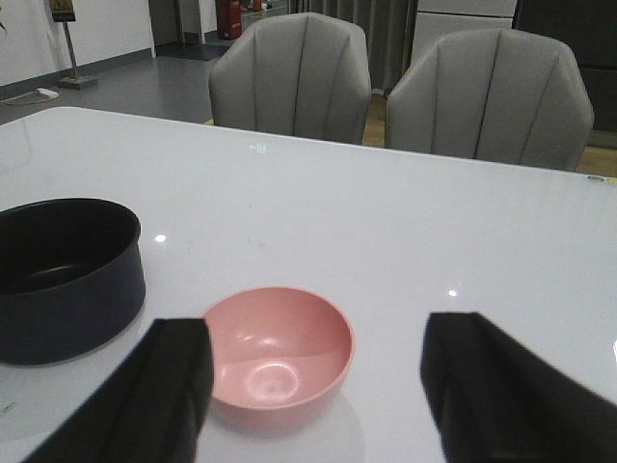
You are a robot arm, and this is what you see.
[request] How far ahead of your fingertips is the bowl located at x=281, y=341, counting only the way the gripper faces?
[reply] Approximately 259 mm.
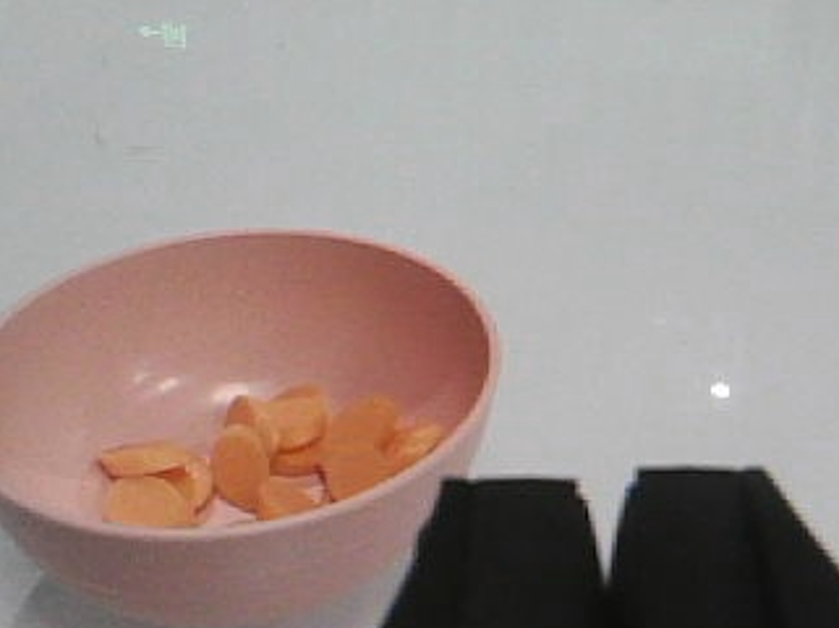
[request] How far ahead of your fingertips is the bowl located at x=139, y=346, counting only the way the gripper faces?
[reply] Approximately 240 mm.
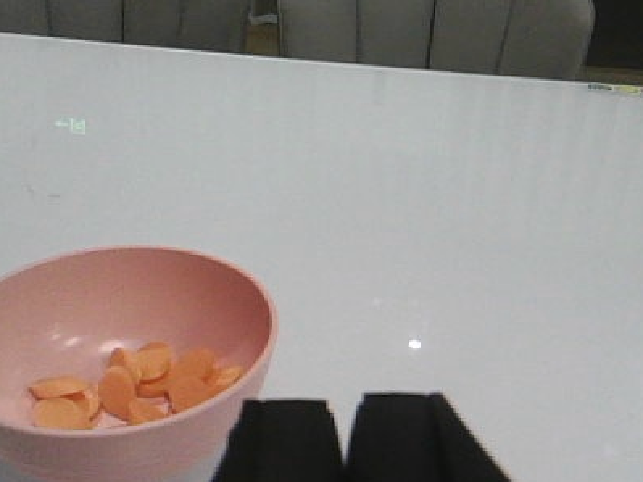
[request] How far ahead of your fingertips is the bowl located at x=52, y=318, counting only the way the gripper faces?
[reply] Approximately 238 mm.
